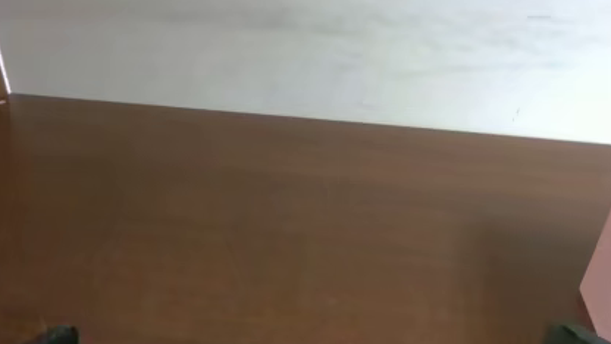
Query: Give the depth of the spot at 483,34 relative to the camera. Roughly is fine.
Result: Roughly 55 centimetres.
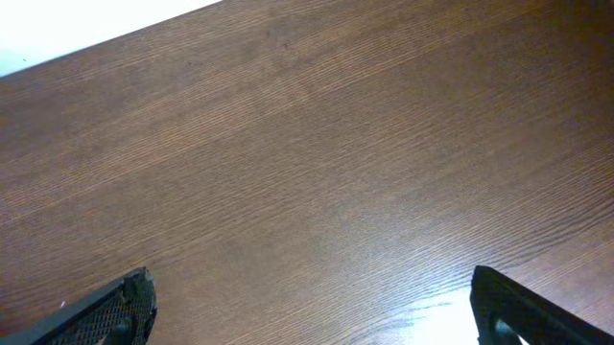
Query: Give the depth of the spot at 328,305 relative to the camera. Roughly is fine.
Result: Roughly 33 centimetres.
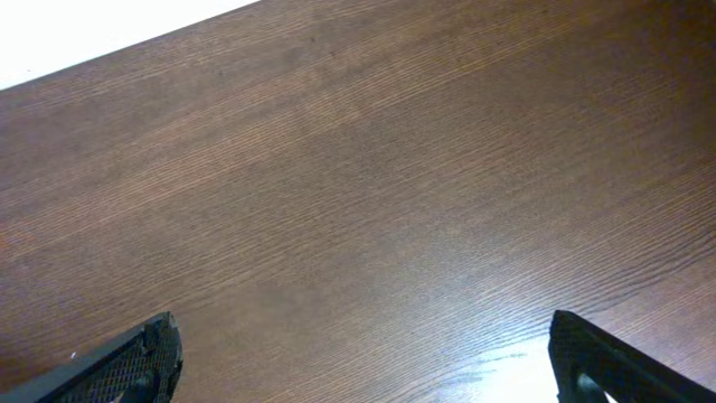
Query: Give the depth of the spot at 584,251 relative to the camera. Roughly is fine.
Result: Roughly 36 centimetres.
